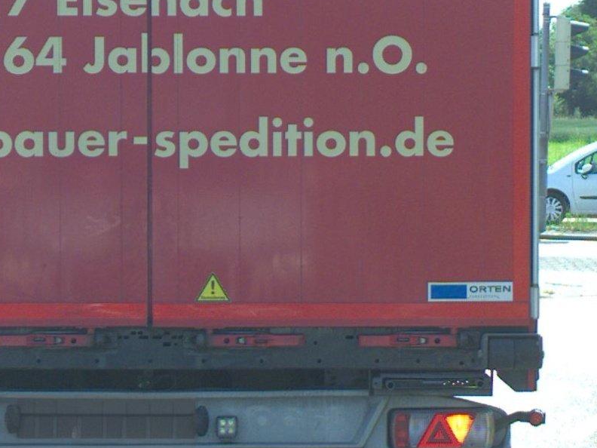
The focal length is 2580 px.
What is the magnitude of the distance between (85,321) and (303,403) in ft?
7.79

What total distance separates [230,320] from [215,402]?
7.38 feet

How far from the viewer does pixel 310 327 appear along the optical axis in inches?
330

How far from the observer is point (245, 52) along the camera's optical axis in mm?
8452

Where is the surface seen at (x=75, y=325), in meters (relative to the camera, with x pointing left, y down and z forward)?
(0.72, 0.33, 8.39)

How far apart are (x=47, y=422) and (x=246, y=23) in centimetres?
146

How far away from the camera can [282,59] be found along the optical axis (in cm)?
845

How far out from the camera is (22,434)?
10.6 metres

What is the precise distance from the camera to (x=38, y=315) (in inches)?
330

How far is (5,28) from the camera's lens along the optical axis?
842cm

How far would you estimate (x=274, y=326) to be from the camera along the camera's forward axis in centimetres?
838

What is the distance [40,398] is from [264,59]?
2577 millimetres

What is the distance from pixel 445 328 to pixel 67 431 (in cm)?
130

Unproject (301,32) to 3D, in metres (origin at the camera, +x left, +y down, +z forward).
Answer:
(-0.01, -0.62, 8.38)

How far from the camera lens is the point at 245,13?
840 centimetres

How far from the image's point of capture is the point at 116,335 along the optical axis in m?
8.57

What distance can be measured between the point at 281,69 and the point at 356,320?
0.87m

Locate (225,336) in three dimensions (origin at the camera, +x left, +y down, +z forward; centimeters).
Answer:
(25, 37, 858)
